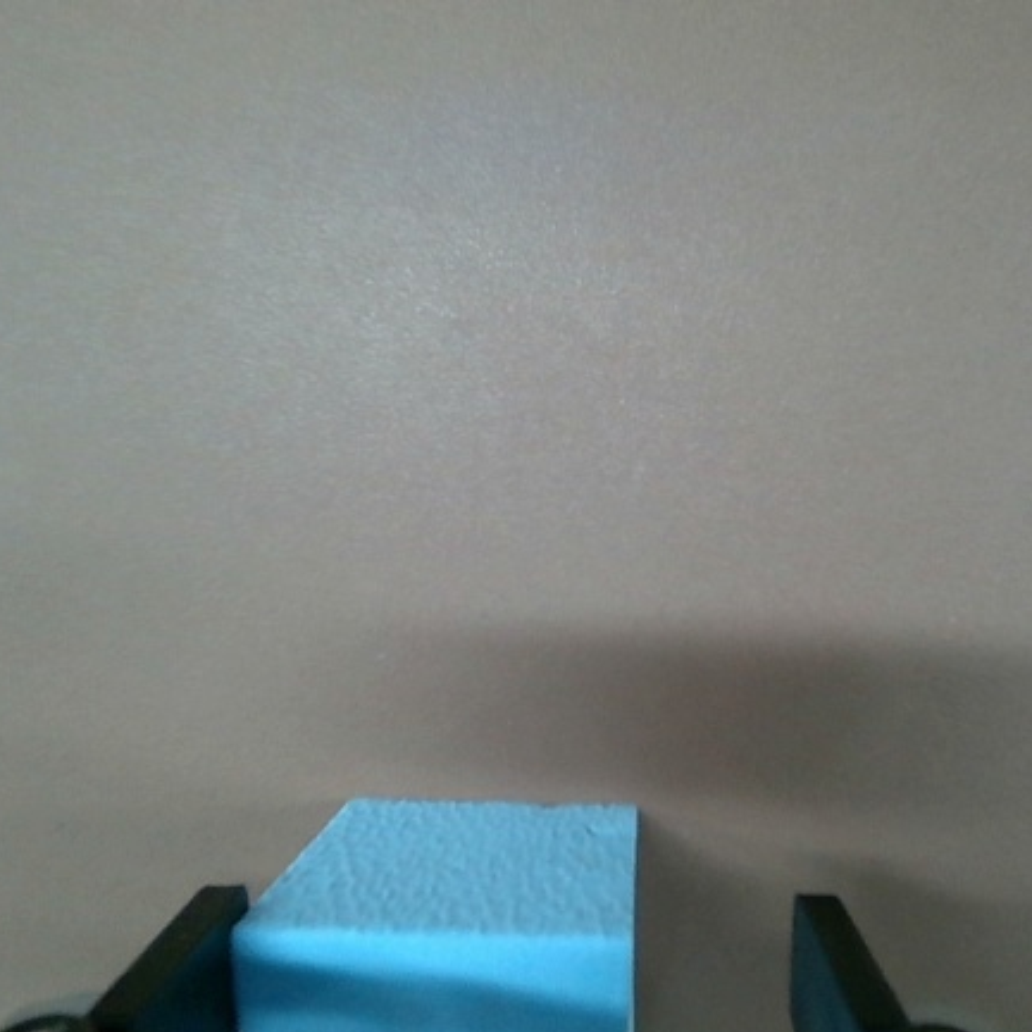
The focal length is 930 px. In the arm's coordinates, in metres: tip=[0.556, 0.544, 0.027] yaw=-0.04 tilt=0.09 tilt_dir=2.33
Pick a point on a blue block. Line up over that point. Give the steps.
Blue block: pixel (432, 966)
Spot straight below the gripper: (529, 911)
Gap right in the picture ≈ -0.010 m
Gap up in the picture ≈ 0.004 m
Picture right, in the arm's axes = (cos(yaw), sin(yaw)) = (cos(-0.04), sin(-0.04)) = (0.999, -0.040)
Picture up, in the arm's axes = (-sin(yaw), cos(yaw)) = (0.040, 0.999)
Move = gap right × picture right + gap up × picture up = -0.010 × (0.999, -0.040) + 0.004 × (0.040, 0.999) = (-0.010, 0.004) m
Goal = tip + move = (0.556, 0.544) + (-0.010, 0.004) = (0.546, 0.548) m
Distance to move = √((-0.010)² + 0.004²) = 0.011 m
Lined up to begin with (within 0.02 m)? 0.011 < 0.02, so yes
